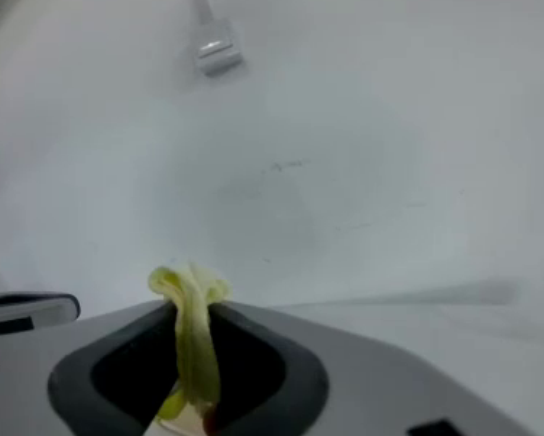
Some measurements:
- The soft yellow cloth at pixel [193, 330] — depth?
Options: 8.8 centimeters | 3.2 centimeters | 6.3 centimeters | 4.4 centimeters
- 8.8 centimeters
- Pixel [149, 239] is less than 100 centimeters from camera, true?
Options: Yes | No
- Yes
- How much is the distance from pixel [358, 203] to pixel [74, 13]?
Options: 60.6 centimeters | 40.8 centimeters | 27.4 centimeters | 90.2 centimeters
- 90.2 centimeters
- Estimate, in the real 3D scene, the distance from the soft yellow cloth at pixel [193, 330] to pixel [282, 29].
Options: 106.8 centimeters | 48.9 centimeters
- 48.9 centimeters
